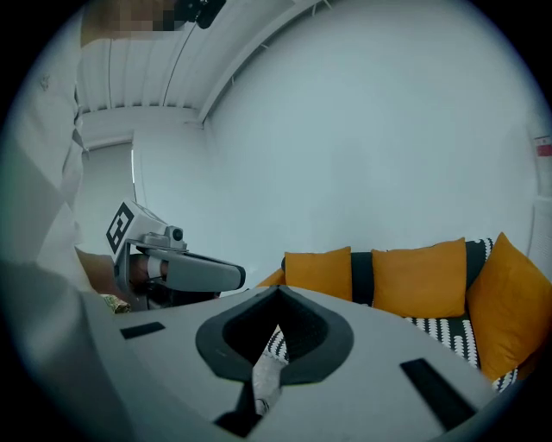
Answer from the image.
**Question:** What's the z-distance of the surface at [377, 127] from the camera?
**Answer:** 53.9 cm.

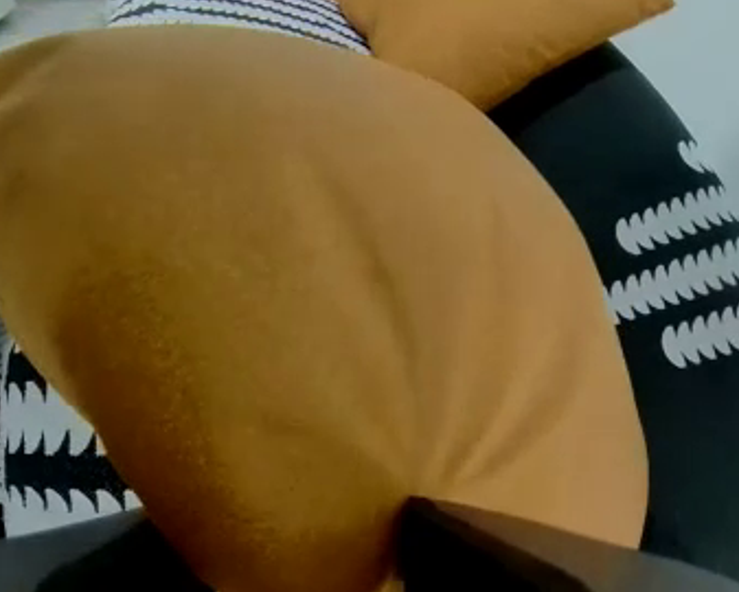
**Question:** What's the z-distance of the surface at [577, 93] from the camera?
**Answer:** 42.5 cm.

